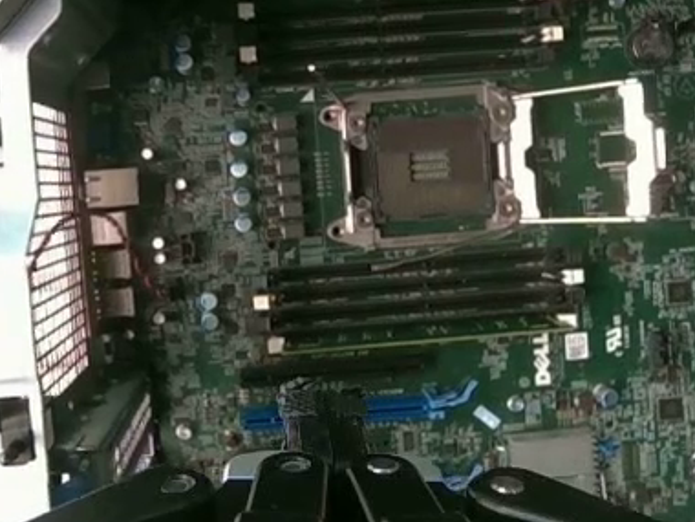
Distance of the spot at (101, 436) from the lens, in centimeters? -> The camera is 25.7 centimeters from the spot at (101, 436).
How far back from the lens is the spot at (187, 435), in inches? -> Depth: 14.0 inches.
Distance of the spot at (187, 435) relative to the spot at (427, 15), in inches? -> Roughly 9.3 inches.
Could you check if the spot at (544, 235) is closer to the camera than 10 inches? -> No.
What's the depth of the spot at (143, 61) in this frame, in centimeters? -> It's about 33.5 centimeters away.
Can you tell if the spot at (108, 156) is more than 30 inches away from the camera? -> No.
